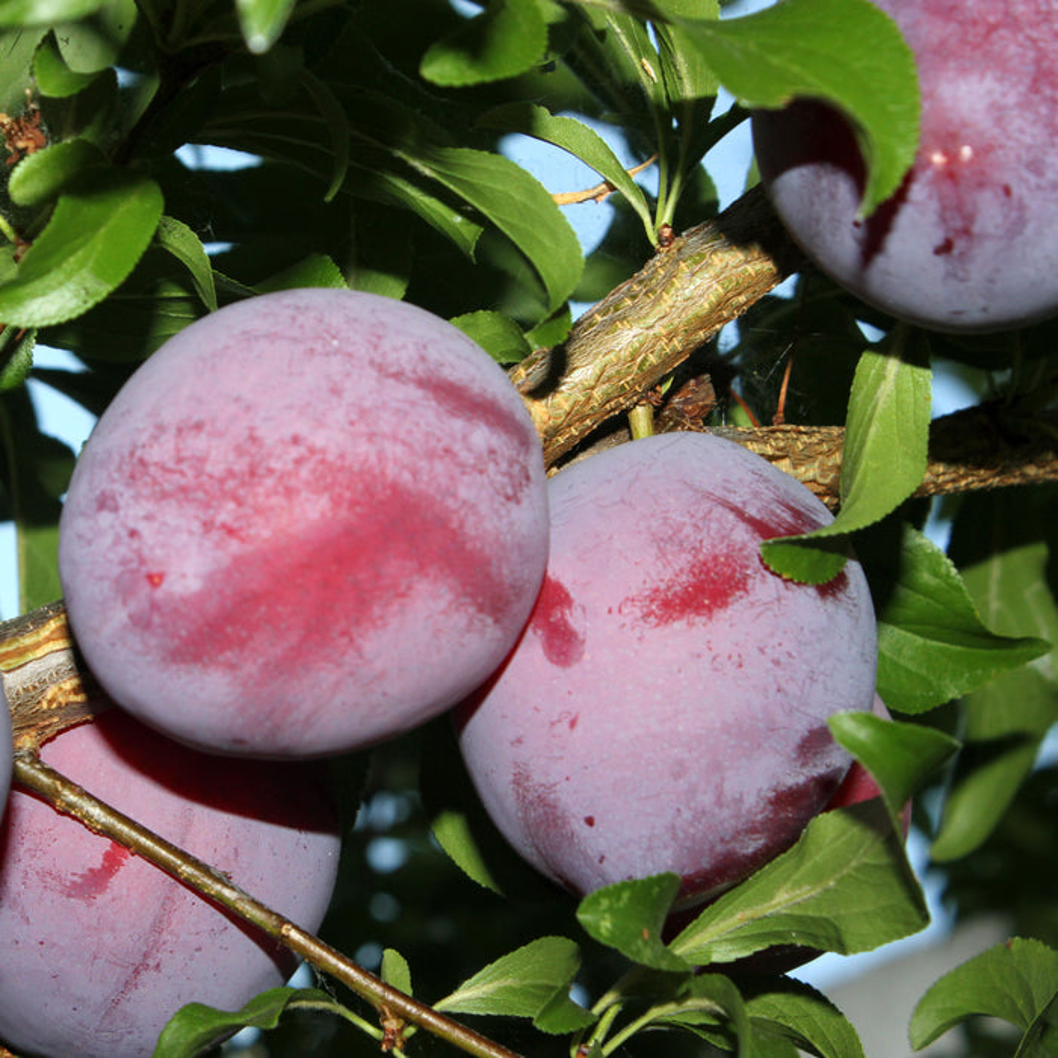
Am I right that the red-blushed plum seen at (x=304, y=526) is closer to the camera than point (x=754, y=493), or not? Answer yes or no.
yes
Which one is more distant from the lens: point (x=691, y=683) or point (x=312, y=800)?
Point (x=312, y=800) is the farther one.
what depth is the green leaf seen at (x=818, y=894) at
Approximately 21.5 cm.
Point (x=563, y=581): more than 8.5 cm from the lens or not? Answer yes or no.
yes
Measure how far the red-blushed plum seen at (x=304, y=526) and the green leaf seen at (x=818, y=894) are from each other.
It comes to 8.0 cm.
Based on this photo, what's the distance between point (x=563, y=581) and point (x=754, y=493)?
Estimated: 2.7 cm.
